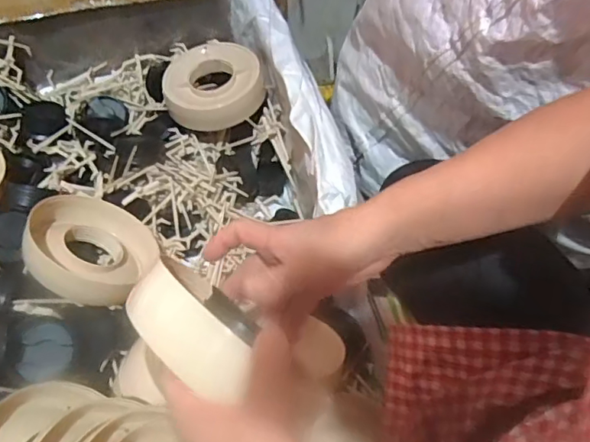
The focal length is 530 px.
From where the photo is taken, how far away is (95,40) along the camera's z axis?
92.0 cm

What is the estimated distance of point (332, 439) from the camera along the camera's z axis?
1.761 ft

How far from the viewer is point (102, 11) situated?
2.760ft

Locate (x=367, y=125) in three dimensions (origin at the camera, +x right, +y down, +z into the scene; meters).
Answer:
(0.097, -0.130, 0.728)

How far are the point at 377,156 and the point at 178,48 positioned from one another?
1.435 ft

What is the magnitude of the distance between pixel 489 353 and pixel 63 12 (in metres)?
0.777

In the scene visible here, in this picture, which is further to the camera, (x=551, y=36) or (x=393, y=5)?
(x=393, y=5)

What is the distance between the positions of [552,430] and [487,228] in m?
0.150

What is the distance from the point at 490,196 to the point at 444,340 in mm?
188

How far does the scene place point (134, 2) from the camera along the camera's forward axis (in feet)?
2.757

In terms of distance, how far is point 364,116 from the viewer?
729 mm

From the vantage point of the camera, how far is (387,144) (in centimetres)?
71.2

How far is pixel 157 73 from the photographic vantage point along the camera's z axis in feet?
2.893

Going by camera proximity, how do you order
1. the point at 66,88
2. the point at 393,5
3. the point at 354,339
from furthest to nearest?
the point at 66,88, the point at 354,339, the point at 393,5

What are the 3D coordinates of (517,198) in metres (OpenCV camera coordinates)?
(0.147, -0.015, 0.365)

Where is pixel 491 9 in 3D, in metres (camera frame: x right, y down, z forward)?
(0.165, -0.178, 0.460)

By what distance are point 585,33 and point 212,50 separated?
1.803ft

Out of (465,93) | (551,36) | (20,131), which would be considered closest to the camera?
(551,36)

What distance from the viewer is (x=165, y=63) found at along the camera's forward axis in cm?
88.7

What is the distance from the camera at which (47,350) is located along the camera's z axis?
0.558 m

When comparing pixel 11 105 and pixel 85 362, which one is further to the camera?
pixel 11 105

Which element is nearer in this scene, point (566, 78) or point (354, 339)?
point (566, 78)

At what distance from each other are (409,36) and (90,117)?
1.735 feet
